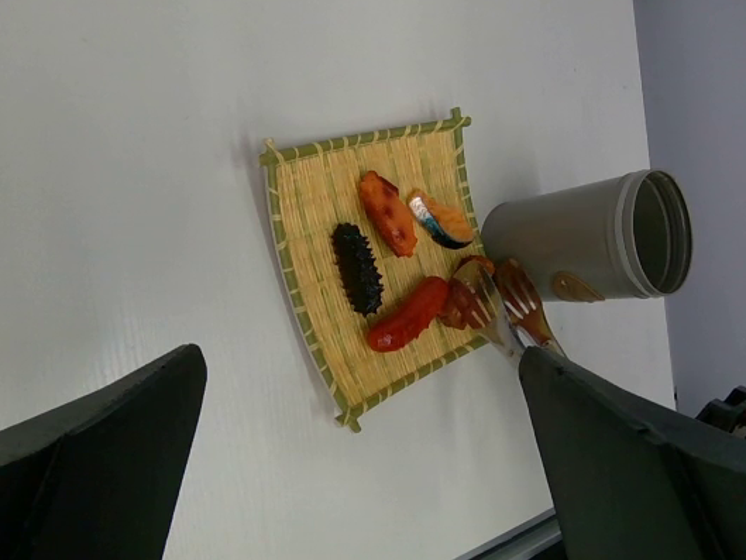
the food at (391, 216) offset from gripper (L/R) (mm; positive means right) ... 15
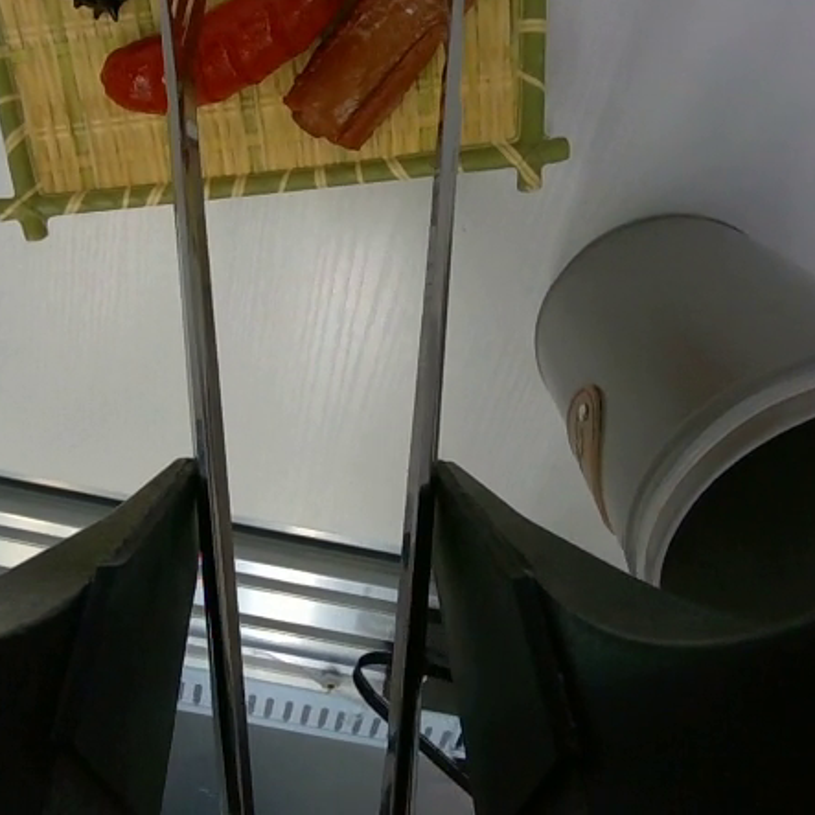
the food at (275, 19) offset from gripper (L/R) (mm; positive means right) ... -14
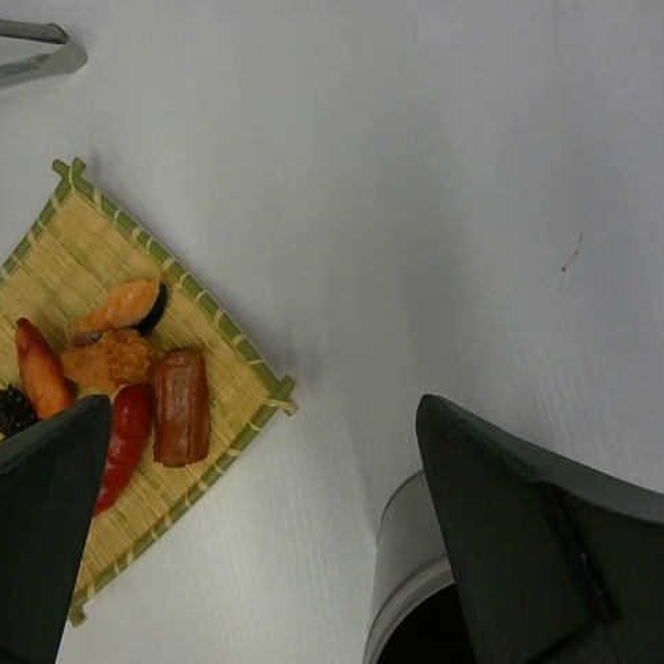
the food at (181, 381) offset from gripper (L/R) (mm; positive means right) ... -50
